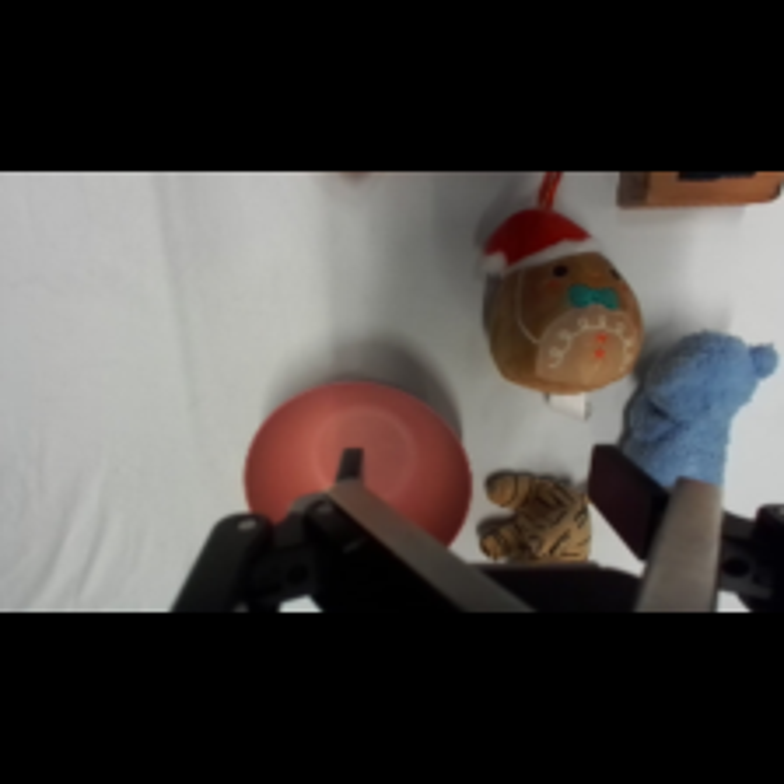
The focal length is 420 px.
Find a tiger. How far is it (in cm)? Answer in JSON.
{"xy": [540, 512], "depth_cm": 35.6}
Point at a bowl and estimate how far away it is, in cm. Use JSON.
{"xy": [386, 442], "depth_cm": 37.4}
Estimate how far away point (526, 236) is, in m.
0.28
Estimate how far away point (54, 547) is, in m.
0.42
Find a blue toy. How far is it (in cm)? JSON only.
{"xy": [694, 411], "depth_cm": 30.3}
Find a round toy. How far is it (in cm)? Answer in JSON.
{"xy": [561, 316], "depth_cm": 26.5}
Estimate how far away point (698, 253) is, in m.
0.32
